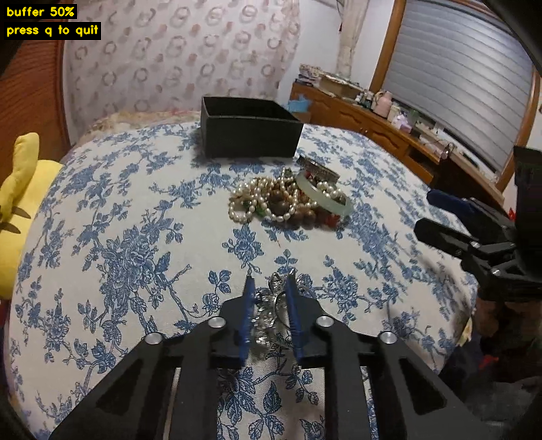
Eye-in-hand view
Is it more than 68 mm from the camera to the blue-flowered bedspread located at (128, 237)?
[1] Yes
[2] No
[1]
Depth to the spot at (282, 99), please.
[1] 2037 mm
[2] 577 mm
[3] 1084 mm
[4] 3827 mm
[1]
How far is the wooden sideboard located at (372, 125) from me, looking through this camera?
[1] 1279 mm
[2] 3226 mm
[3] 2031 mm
[1]
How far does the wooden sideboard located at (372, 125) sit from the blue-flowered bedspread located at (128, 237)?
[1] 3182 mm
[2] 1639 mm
[2]
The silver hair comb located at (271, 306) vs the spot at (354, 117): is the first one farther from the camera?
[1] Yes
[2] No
[2]
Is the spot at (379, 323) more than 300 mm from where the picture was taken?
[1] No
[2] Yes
[1]
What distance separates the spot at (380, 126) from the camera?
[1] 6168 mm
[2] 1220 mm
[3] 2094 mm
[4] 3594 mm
[2]
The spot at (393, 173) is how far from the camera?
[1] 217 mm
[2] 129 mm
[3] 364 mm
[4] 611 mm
[3]
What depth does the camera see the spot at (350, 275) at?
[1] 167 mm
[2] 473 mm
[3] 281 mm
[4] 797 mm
[1]
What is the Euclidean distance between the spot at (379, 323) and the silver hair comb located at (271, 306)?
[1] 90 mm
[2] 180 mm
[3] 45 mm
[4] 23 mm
[1]
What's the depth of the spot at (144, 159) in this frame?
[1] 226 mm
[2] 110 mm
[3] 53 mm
[1]
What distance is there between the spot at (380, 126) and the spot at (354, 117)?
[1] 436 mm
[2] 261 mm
[2]
